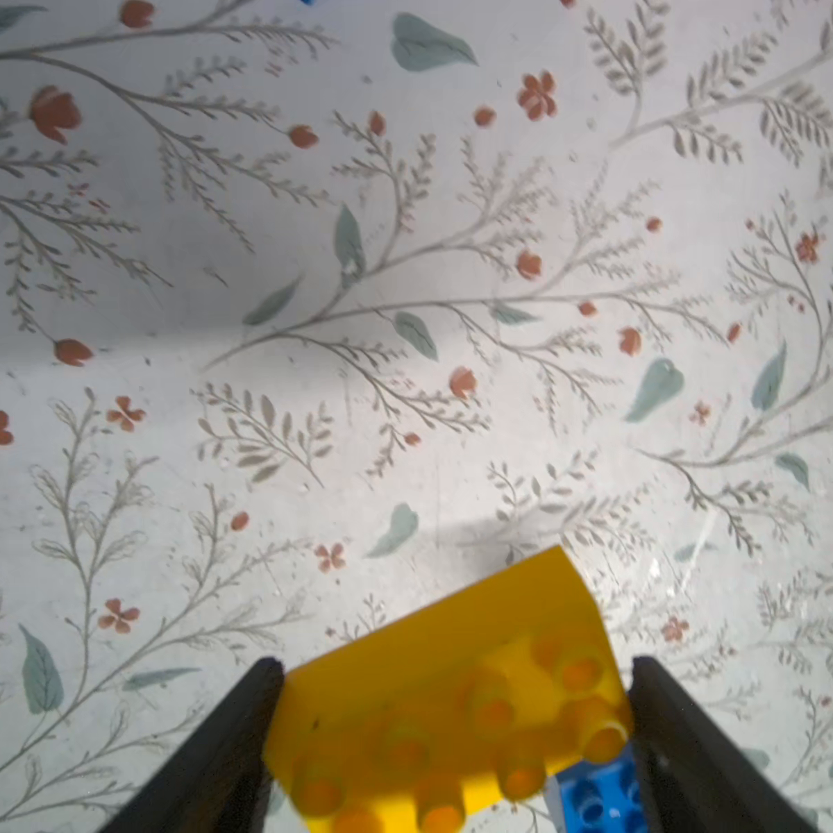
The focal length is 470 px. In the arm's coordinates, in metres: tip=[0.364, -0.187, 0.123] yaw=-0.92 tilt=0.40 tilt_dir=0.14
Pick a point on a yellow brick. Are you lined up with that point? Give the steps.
Yellow brick: at (436, 670)
Going straight down, the gripper lands at: (451, 680)
Error right in the picture ≈ -0.004 m
Error up in the picture ≈ 0.009 m
Picture right, in the arm's axes = (cos(yaw), sin(yaw)) = (cos(-0.92), sin(-0.92)) = (0.606, -0.796)
Picture up, in the arm's axes = (-sin(yaw), cos(yaw)) = (0.796, 0.606)
Move = error right × picture right + error up × picture up = -0.004 × (0.606, -0.796) + 0.009 × (0.796, 0.606) = (0.005, 0.009) m
Target = tip + move = (0.364, -0.187) + (0.005, 0.009) = (0.369, -0.178) m
Length of the move = √(0.005² + 0.009²) = 0.010 m
Lined up (within 0.02 m)? 0.010 < 0.02, so yes
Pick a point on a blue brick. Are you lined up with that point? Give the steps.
Blue brick: at (597, 796)
Going straight down, the gripper lands at: (451, 680)
Error right in the picture ≈ 0.051 m
Error up in the picture ≈ -0.062 m
Picture right, in the arm's axes = (cos(yaw), sin(yaw)) = (cos(-0.92), sin(-0.92)) = (0.606, -0.796)
Picture up, in the arm's axes = (-sin(yaw), cos(yaw)) = (0.796, 0.606)
Move = error right × picture right + error up × picture up = 0.051 × (0.606, -0.796) + (-0.062) × (0.796, 0.606) = (-0.018, -0.078) m
Target = tip + move = (0.364, -0.187) + (-0.018, -0.078) = (0.346, -0.265) m
Length of the move = √((-0.018)² + (-0.078)²) = 0.080 m
Lined up (within 0.02 m)? 0.080 ≥ 0.02, so no
